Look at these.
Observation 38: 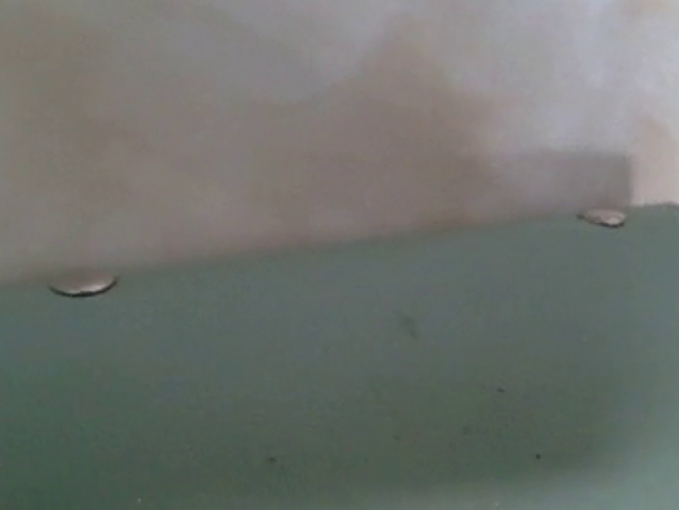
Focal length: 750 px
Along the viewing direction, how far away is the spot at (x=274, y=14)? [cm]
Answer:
About 9.1 cm.
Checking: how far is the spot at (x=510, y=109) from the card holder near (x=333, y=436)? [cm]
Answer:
About 5.3 cm.
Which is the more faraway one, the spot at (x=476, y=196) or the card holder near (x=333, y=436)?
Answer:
The spot at (x=476, y=196).
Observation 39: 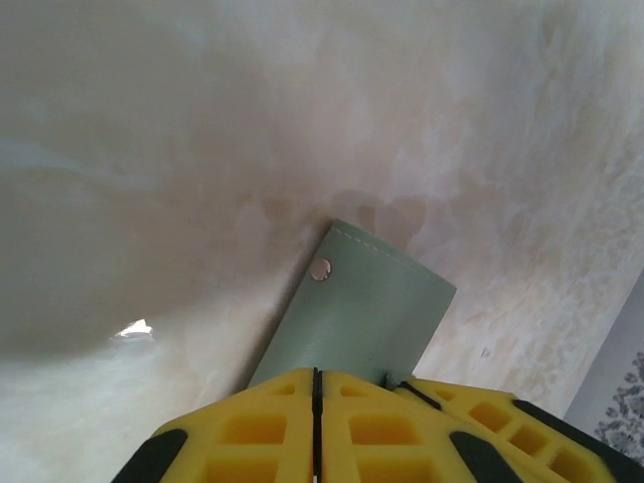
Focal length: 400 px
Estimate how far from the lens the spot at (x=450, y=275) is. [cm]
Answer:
About 18.7 cm.
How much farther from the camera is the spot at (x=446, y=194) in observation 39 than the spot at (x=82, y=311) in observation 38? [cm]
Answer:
8.4 cm.
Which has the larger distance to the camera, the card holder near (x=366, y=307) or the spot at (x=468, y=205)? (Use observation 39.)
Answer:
The spot at (x=468, y=205).
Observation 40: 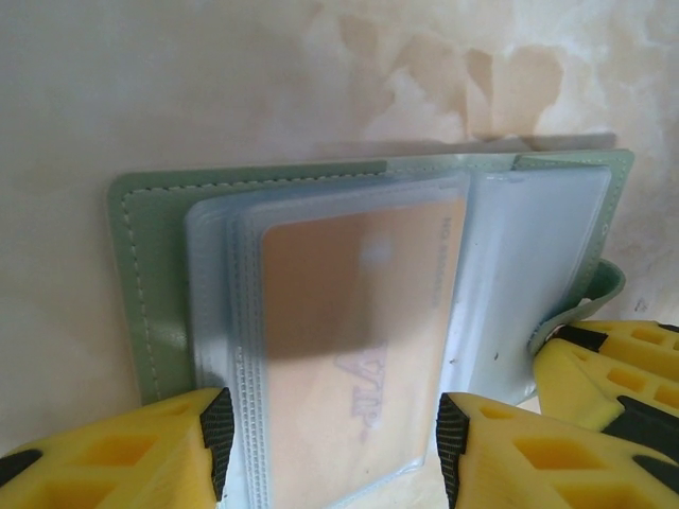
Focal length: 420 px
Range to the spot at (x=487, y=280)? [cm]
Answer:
About 12.3 cm.
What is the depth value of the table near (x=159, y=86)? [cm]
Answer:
About 7.0 cm.
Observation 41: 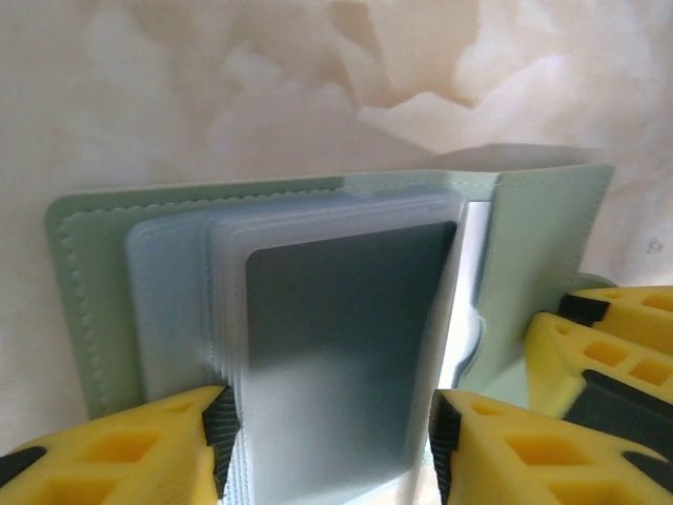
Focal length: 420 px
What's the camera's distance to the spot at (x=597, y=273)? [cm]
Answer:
About 16.8 cm.
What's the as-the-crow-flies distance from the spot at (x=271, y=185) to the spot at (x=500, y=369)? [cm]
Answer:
About 11.0 cm.
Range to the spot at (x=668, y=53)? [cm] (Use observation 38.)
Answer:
About 11.7 cm.
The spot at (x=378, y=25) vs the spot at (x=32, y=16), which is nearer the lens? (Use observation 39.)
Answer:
The spot at (x=32, y=16).
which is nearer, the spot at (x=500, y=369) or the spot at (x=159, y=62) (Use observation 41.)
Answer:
The spot at (x=159, y=62).
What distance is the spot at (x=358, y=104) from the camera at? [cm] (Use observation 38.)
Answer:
About 9.7 cm.
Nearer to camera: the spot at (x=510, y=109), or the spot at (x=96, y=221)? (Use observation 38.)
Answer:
The spot at (x=96, y=221).
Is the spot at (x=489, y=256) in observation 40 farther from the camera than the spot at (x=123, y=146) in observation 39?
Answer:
Yes.
